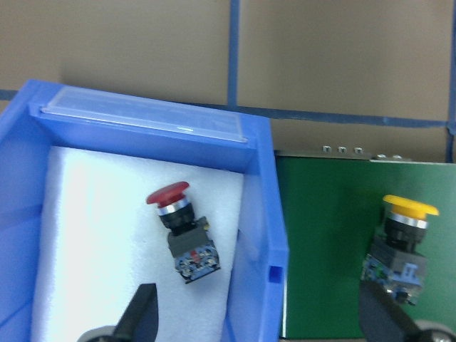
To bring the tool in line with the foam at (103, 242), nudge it left.
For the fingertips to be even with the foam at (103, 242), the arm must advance 12 cm.
